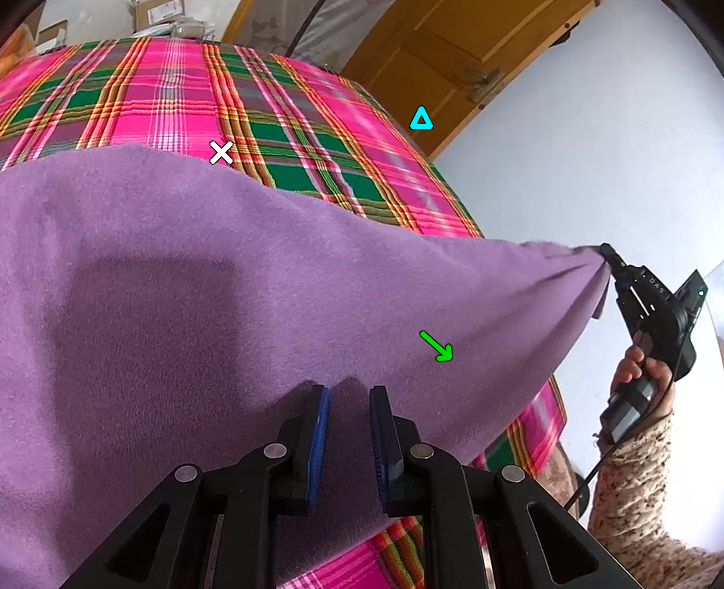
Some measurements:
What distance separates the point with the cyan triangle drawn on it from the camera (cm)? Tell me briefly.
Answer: It's 110 cm away.
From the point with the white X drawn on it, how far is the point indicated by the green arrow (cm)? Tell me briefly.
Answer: 22 cm
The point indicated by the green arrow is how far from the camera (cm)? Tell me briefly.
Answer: The point indicated by the green arrow sits about 18 cm away.
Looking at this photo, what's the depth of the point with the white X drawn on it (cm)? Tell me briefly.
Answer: It's roughly 19 cm from the lens.
